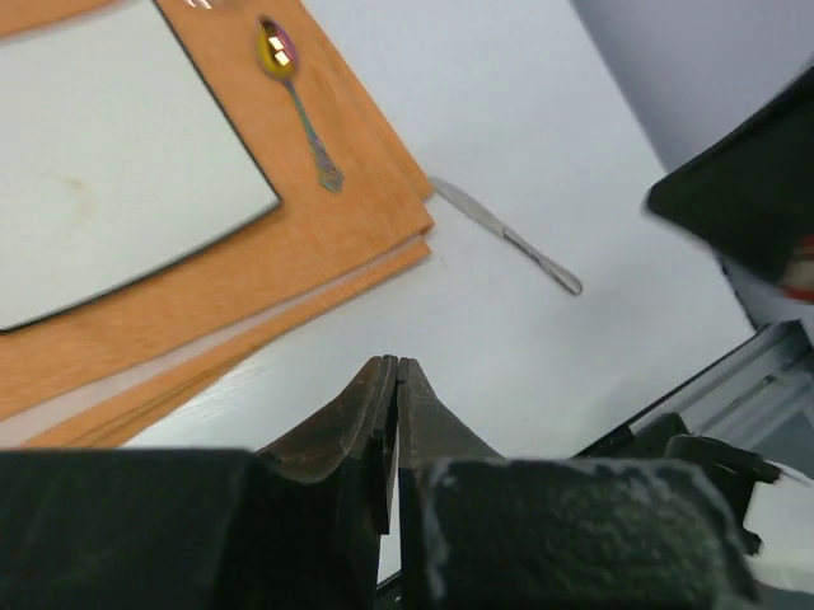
Q: How far does the camera sit from the iridescent spoon at column 275, row 47? In cm, please.
A: 42.5 centimetres
Q: distance left right from fingers to the iridescent spoon at column 275, row 47? In cm, please.
A: 11.8 centimetres left
